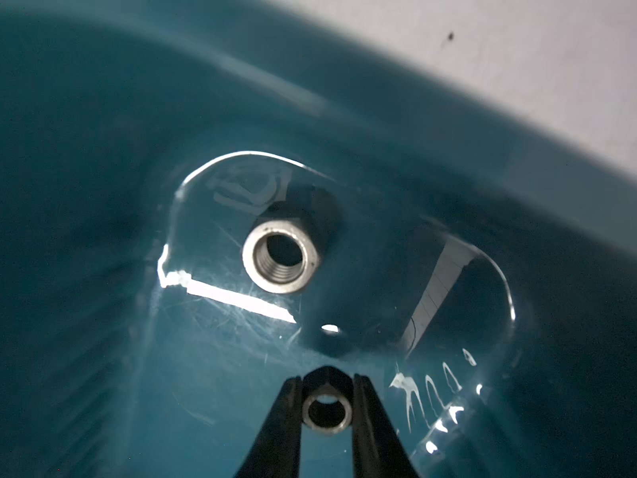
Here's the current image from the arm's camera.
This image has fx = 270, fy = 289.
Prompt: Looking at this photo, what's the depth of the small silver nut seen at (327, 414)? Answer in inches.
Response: About 3.5 inches

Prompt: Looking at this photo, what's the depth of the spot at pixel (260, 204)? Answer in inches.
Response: About 3.6 inches

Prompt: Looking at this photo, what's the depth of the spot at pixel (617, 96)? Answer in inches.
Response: About 2.9 inches

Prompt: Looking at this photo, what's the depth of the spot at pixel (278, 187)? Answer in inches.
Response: About 3.4 inches

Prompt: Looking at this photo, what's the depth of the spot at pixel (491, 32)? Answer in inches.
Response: About 2.9 inches

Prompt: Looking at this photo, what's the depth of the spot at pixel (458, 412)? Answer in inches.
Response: About 4.4 inches

